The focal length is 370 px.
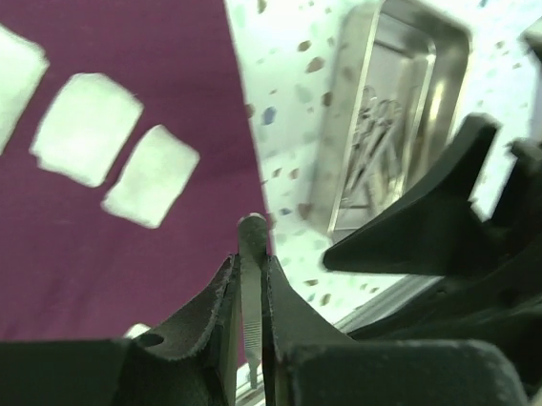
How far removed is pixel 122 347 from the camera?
33 millimetres

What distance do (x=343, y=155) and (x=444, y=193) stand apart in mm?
148

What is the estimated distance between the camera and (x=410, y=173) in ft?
1.464

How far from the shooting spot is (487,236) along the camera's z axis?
18.9cm

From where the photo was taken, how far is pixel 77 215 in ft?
0.837

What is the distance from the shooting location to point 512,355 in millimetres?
153

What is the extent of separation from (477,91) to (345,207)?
0.860 ft

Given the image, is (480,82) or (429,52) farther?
(480,82)

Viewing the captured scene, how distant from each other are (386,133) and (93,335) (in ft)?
1.116

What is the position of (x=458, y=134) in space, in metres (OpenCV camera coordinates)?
(0.103, -0.037, 0.201)

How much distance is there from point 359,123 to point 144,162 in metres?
0.220

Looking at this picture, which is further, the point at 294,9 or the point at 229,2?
the point at 294,9

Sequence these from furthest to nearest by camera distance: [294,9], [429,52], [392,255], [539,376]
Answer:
1. [429,52]
2. [294,9]
3. [392,255]
4. [539,376]

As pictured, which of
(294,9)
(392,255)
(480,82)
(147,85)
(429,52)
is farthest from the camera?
(480,82)

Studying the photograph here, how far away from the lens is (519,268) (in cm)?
13.6

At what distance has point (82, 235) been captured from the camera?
0.261m

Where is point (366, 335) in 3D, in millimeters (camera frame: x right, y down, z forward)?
(43, 60, 167)

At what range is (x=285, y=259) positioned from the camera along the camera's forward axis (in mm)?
382

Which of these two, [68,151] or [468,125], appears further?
[68,151]

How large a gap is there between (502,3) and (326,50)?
299 mm

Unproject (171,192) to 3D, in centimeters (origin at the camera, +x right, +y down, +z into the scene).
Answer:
(-7.6, -0.8, 28.6)

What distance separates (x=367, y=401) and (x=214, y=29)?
0.283m

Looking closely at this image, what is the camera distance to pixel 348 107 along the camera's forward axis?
33.6 centimetres
